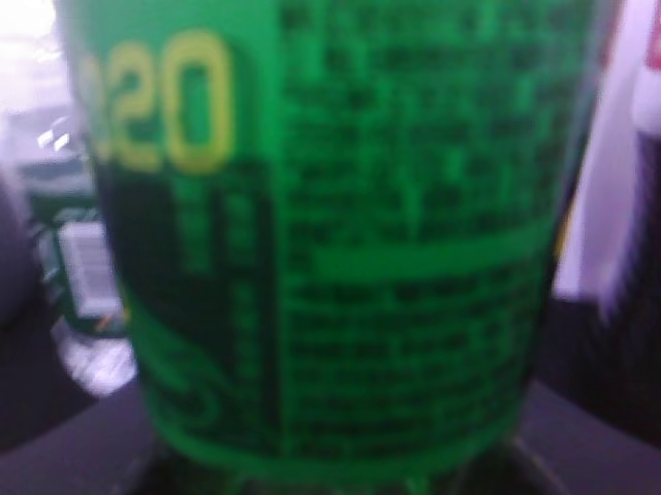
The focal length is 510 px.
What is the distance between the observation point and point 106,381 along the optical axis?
0.506 ft

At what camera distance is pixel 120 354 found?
0.514 ft

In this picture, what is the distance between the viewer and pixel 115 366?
0.511 feet

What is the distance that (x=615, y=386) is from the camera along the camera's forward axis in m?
0.139

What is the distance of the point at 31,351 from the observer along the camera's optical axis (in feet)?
0.564

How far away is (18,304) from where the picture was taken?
197mm

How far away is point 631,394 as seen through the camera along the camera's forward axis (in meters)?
0.135

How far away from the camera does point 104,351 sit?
0.516ft

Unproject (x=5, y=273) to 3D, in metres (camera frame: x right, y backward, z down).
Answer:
(-0.134, -0.210, 0.019)

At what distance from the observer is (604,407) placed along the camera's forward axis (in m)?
0.135
